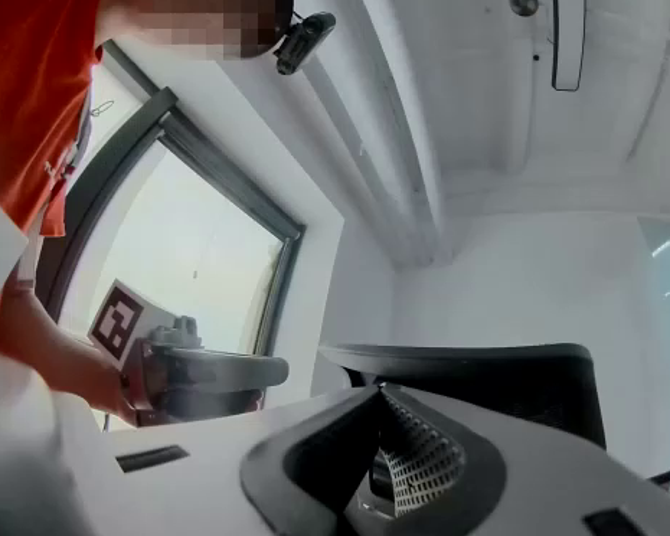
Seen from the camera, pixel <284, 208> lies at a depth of 117 cm.
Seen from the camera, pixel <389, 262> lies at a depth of 197 cm.
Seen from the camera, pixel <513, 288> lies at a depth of 144 cm.
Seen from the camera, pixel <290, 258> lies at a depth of 124 cm.
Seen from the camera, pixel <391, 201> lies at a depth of 129 cm.
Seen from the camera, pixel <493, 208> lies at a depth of 186 cm.
